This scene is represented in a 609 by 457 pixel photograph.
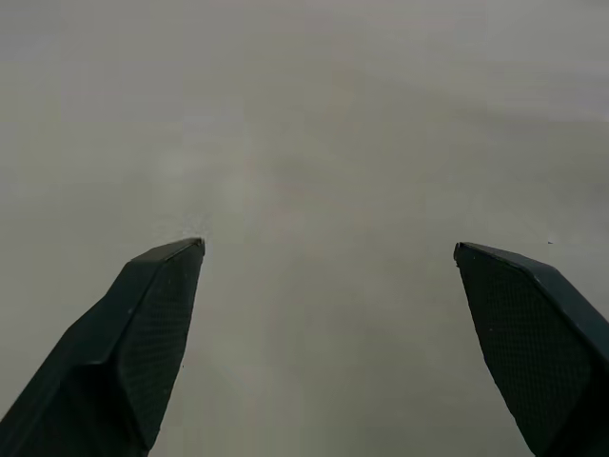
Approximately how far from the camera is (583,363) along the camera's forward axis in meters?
0.058

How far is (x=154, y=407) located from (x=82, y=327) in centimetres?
2.1

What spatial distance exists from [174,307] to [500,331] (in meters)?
0.070

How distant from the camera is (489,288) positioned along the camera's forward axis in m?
0.085

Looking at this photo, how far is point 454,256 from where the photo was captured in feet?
0.340

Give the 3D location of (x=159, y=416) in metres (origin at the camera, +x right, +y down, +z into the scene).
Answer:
(-0.028, 0.035, 0.070)

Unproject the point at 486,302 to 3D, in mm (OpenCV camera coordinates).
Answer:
(42, 17, 86)

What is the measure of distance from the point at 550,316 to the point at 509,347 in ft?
0.049

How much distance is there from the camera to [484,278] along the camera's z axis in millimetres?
87

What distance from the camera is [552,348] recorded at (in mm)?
64

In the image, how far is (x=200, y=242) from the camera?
0.325 ft

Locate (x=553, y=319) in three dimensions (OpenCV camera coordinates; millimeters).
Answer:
(43, 16, 64)

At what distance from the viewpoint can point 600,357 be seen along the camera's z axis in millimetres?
56

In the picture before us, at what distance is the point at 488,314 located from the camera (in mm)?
85

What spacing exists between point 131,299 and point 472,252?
7.8cm

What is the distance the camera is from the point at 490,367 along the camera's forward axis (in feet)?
0.273
